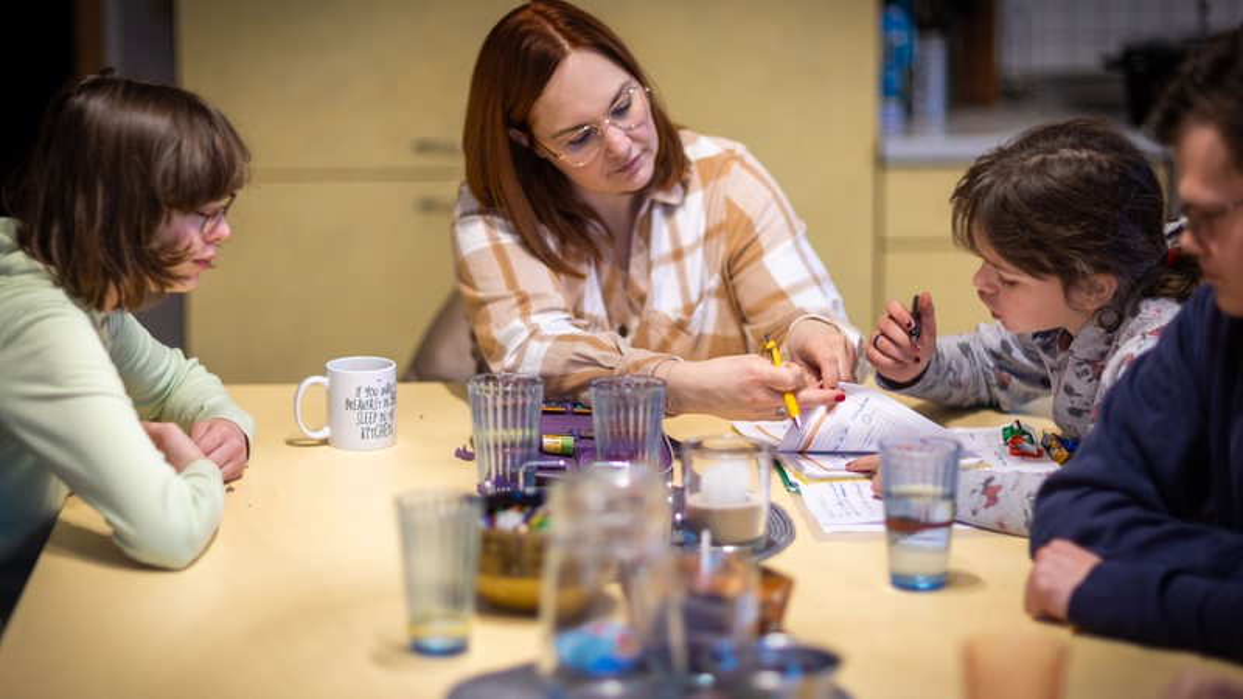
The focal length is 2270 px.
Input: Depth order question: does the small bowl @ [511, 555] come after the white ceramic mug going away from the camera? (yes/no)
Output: No
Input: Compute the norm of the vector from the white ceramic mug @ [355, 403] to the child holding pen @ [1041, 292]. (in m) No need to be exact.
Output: 0.8
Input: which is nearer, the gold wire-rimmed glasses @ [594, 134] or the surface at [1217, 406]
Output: surface at [1217, 406]
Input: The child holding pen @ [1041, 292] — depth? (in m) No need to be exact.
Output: 2.4
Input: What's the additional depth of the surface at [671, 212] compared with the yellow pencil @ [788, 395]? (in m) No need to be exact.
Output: 0.4
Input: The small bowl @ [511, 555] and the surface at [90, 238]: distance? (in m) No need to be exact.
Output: 0.6
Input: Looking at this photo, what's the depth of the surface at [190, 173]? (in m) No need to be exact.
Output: 2.3
